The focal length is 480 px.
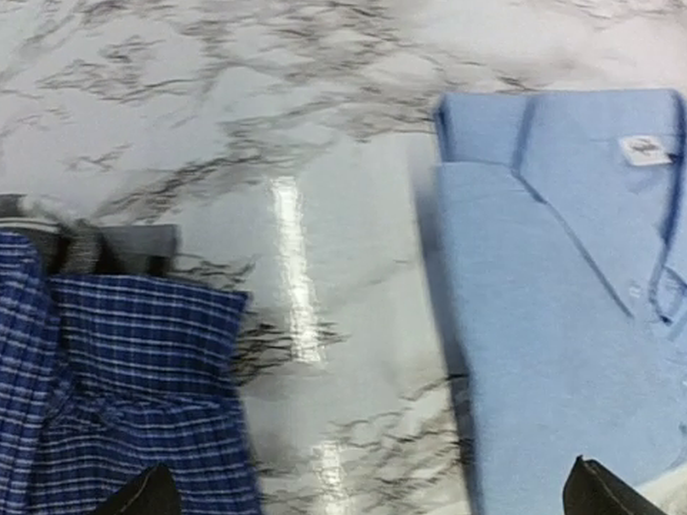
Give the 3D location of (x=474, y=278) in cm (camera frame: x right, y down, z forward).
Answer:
(5.8, 1.0, 20.6)

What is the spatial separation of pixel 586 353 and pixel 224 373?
0.548 feet

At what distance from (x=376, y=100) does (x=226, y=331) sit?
14.8 centimetres

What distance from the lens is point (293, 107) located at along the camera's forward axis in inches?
9.57

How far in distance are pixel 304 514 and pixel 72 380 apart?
13.1cm

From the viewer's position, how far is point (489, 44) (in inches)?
10.46

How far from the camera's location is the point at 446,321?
24.1 centimetres

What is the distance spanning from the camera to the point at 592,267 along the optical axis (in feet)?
0.72

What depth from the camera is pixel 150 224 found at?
22.5cm

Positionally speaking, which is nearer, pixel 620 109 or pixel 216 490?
pixel 216 490

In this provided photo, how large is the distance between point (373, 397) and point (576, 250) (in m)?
0.12

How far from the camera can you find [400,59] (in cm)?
25.6

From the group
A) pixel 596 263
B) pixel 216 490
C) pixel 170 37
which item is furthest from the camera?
pixel 170 37

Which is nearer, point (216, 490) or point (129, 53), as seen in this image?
point (216, 490)

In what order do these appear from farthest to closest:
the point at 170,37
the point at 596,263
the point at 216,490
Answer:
the point at 170,37 → the point at 596,263 → the point at 216,490

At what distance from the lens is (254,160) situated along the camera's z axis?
0.24m

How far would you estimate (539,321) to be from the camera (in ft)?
0.69

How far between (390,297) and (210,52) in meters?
0.16

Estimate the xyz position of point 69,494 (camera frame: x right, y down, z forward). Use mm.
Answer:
(-105, 90, 148)

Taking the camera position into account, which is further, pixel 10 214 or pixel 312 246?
pixel 312 246

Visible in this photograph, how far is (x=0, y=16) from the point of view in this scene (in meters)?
0.23

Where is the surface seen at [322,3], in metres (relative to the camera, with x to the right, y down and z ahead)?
(-0.014, -0.147, 0.253)

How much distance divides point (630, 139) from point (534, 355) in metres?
0.14
